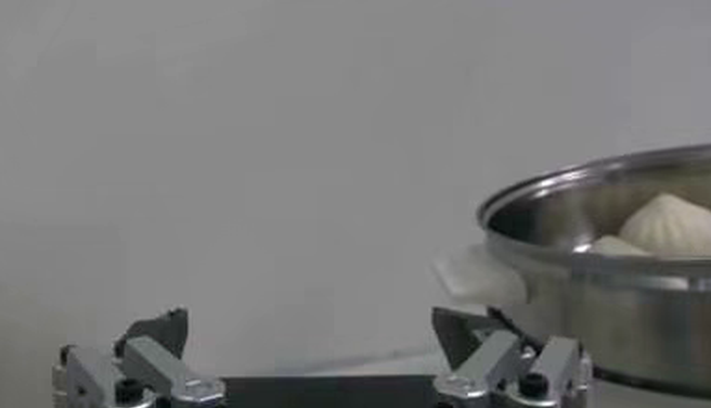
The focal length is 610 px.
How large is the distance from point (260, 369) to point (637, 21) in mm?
589

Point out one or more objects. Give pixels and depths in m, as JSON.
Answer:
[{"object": "baozi", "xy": [678, 225], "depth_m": 0.483}]

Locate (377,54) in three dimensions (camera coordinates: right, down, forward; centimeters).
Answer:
(2.3, -16.7, 68.5)

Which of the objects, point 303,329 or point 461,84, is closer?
point 461,84

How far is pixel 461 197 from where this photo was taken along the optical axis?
0.724 meters

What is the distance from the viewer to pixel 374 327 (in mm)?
755

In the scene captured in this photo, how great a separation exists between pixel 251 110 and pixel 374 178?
162 mm

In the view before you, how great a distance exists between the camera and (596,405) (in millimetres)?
371

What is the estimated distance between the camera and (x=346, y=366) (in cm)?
75.4

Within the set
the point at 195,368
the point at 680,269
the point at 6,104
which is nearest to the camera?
the point at 680,269

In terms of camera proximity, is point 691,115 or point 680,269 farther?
point 691,115

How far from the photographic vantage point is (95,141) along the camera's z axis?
2.261 ft

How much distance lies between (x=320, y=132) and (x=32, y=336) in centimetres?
45.0

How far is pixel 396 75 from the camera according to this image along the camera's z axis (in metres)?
0.691

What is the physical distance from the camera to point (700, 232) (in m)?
0.477

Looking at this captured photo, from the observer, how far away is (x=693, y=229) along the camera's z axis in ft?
1.573

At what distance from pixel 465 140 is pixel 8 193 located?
54.9cm

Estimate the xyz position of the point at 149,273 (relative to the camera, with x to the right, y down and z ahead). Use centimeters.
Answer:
(-25.4, 8.6, 72.8)
